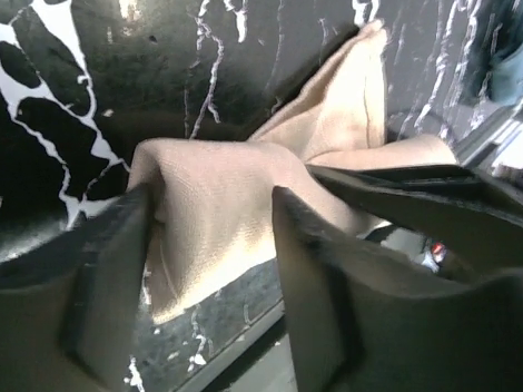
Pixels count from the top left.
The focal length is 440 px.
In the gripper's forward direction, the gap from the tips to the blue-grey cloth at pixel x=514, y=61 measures 24 cm.
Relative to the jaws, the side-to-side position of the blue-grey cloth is 29 cm to the right.
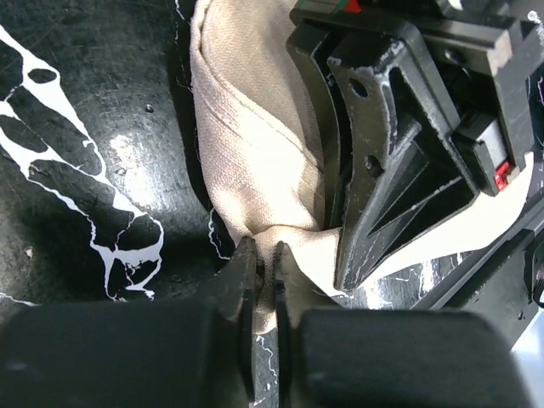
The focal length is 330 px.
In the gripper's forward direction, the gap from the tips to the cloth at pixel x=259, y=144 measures 2 cm.
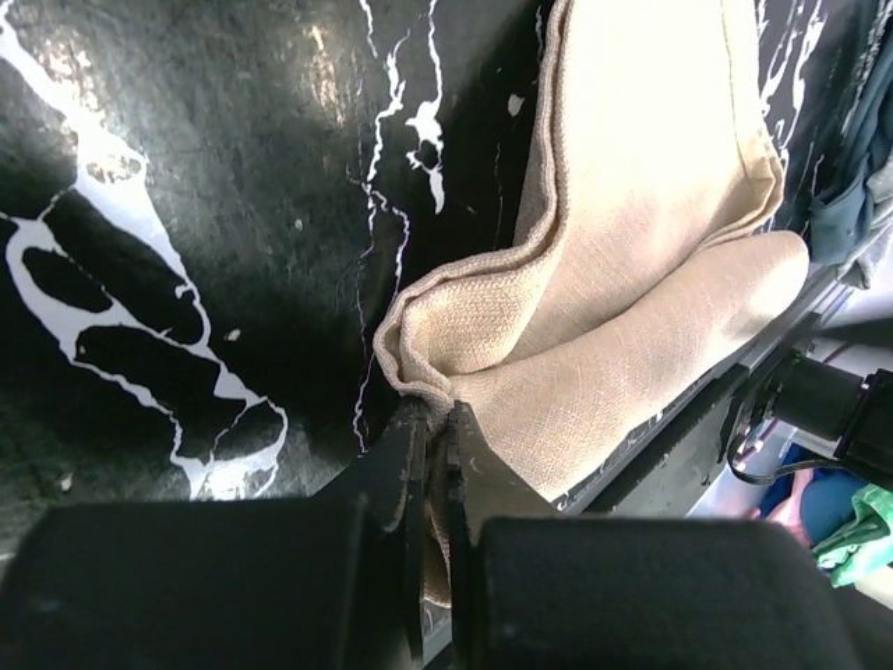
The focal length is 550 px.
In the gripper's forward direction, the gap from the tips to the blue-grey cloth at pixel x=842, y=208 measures 23 cm.
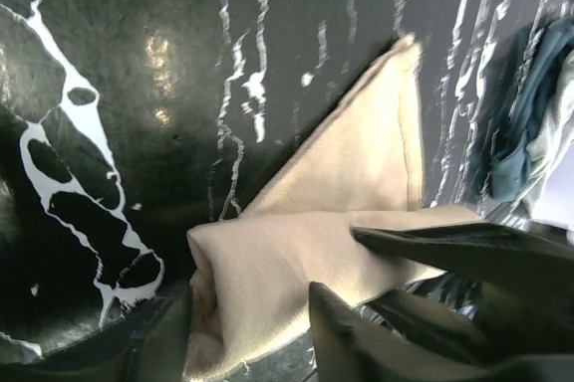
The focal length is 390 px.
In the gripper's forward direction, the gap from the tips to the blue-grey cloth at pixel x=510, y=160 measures 25 cm.
